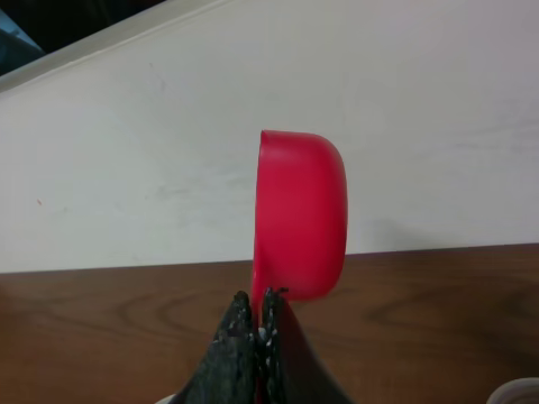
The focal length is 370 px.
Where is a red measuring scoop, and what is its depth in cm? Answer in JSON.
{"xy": [301, 200], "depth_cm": 10.3}
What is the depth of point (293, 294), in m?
0.106
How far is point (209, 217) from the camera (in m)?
0.565
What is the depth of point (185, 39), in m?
0.426
